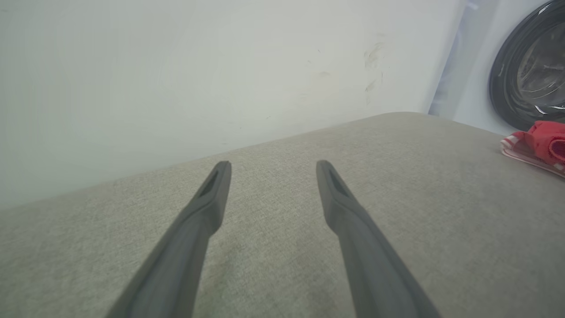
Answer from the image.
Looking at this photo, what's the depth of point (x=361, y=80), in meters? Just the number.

0.62

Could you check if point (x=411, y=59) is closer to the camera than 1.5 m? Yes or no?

Yes.

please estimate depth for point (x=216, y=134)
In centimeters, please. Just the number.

44

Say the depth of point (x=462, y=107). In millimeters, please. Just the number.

816

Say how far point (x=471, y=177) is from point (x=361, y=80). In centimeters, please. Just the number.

45

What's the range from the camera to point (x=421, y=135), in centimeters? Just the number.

35

